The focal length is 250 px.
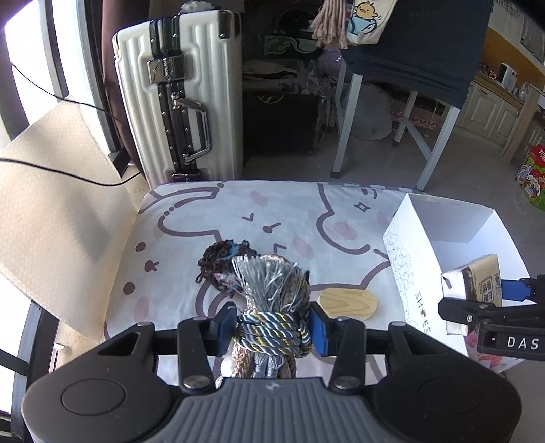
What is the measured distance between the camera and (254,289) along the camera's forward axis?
137 mm

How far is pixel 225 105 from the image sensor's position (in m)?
0.424

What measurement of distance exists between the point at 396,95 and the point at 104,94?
3.988 ft

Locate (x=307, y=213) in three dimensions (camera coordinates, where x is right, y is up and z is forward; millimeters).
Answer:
(70, 69, 488)

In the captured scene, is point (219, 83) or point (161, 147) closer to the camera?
point (219, 83)

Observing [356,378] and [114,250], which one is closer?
[356,378]

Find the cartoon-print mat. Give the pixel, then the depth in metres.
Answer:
[300,218], 0.479 metres

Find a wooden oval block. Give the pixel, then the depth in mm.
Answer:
(347, 303), 352 mm

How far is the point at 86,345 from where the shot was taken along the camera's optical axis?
0.360 metres

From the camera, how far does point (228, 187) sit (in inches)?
20.16

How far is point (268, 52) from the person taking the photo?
947 mm

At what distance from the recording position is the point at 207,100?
0.409 m

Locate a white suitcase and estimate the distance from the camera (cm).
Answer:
[181, 102], 39.4 cm

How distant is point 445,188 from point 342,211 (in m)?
0.731

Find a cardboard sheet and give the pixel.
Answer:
[51, 191]

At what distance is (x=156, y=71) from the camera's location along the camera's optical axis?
33.8 cm

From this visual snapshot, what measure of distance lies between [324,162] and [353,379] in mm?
919

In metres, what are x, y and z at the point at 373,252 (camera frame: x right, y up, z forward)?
(0.188, -0.007, 0.441)

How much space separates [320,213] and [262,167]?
0.436 meters

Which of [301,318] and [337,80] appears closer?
[301,318]

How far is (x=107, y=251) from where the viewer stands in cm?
40.0

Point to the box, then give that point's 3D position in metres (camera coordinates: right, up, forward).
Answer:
(443, 222), at (0.343, 0.054, 0.422)
